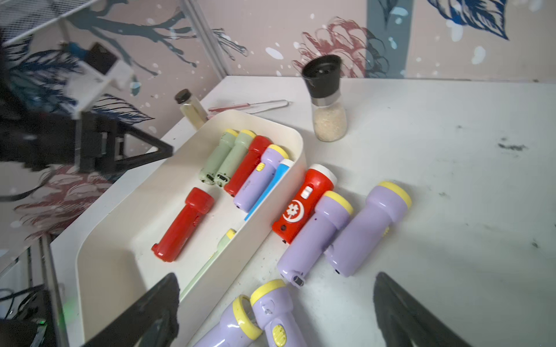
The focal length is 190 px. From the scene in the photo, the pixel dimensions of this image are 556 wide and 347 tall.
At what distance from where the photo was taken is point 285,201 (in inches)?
11.50

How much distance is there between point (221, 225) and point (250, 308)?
0.148 metres

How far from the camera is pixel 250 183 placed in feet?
1.072

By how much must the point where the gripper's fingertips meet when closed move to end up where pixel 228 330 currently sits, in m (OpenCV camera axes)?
(-0.052, 0.111, 0.116)

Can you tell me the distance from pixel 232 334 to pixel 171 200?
29.2 centimetres

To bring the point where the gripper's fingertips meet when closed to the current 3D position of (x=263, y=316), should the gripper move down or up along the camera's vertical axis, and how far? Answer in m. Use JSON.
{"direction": "down", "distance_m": 0.096}

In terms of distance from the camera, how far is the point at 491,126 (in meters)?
0.290

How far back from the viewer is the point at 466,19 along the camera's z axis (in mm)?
335

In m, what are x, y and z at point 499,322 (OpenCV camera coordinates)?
(0.207, 0.131, 0.180)

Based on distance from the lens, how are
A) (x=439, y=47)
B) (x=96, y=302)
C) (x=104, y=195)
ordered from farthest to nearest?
(x=104, y=195) → (x=439, y=47) → (x=96, y=302)

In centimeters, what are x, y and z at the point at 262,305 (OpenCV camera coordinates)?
(-1.5, 13.7, 21.3)

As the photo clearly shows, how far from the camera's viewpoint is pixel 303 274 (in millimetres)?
238

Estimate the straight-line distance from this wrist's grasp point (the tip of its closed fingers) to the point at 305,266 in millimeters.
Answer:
158

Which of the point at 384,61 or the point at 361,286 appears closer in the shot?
the point at 361,286

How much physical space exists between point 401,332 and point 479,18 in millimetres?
485

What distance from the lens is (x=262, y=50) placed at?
0.628 meters

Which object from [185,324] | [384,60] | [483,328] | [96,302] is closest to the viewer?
[483,328]

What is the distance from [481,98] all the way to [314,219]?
0.346m

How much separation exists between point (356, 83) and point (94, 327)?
1.966 ft

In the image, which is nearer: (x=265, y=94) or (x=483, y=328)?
(x=483, y=328)

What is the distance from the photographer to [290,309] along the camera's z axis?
0.704ft

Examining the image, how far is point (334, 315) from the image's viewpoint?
0.732ft

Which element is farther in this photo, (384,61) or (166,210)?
(384,61)

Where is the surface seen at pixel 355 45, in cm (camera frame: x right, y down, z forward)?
(18.8, -28.0, 46.3)

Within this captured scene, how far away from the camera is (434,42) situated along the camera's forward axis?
14.82 inches

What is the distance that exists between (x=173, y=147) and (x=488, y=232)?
41.3cm

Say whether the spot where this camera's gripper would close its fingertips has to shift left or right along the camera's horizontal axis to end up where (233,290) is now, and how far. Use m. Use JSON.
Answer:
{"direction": "left", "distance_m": 0.061}
